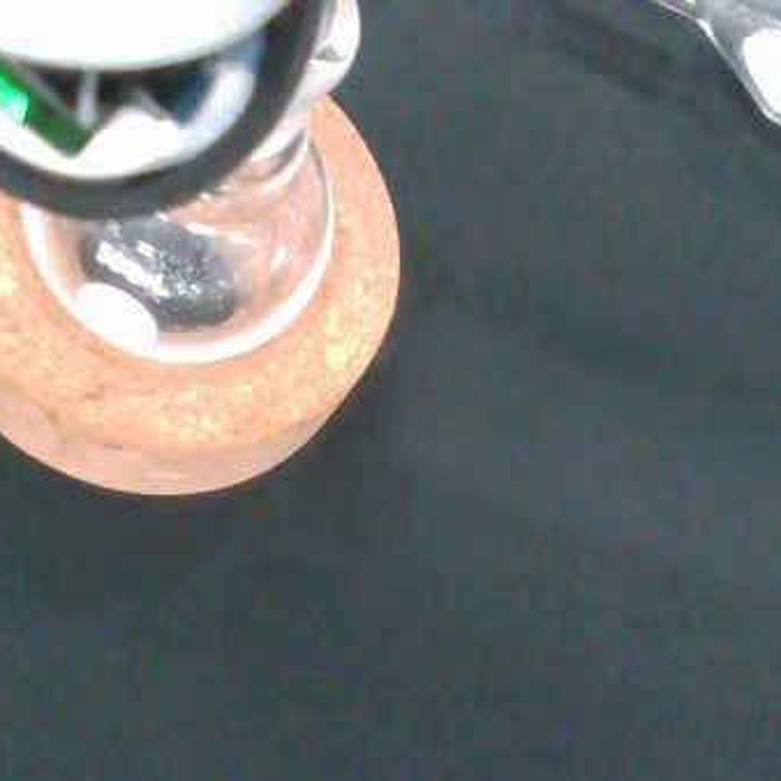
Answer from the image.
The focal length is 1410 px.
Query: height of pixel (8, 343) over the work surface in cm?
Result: 2.9 centimetres
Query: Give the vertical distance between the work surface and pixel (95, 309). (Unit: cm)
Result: 3.1 centimetres
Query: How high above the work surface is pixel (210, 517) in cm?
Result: 0.0 centimetres
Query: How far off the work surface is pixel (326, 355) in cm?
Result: 2.9 centimetres
